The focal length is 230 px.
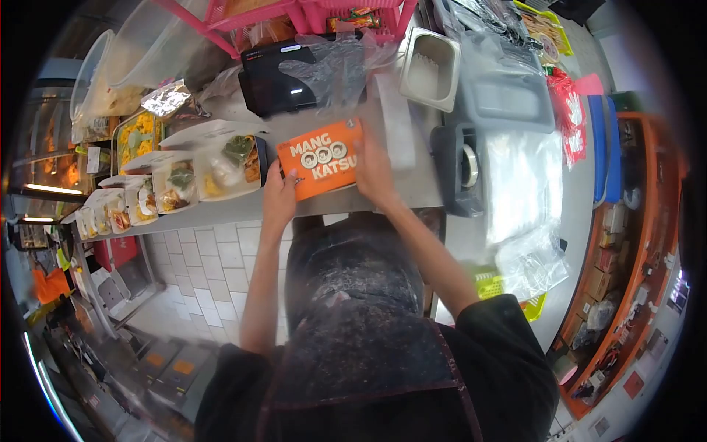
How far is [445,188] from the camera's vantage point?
1.536ft

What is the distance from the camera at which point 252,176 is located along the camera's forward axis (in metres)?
0.463

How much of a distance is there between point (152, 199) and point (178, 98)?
0.291 meters

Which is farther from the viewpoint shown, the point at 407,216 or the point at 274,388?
the point at 407,216

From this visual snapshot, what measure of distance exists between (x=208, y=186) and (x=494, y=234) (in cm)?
72.3

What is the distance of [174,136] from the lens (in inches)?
12.90

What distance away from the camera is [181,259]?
1363 mm

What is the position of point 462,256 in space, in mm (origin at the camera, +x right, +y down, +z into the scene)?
(319, 81, 583)

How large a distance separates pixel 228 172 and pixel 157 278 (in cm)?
165.0

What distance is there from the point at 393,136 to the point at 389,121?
0.032 meters

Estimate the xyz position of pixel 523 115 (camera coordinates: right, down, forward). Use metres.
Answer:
(0.408, -0.265, 0.365)

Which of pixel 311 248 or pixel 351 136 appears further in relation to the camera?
pixel 311 248

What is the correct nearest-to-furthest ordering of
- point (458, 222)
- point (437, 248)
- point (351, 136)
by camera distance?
point (437, 248)
point (351, 136)
point (458, 222)

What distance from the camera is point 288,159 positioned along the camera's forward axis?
42.1 cm

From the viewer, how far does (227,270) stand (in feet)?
4.701

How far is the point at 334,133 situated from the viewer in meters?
0.411

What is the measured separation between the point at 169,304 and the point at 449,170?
6.879 ft

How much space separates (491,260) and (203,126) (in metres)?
0.731

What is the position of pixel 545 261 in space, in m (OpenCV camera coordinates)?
(0.575, 0.096, 0.475)

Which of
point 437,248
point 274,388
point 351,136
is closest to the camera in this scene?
point 274,388

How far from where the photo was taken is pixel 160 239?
4.219ft

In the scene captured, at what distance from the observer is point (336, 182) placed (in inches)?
17.40
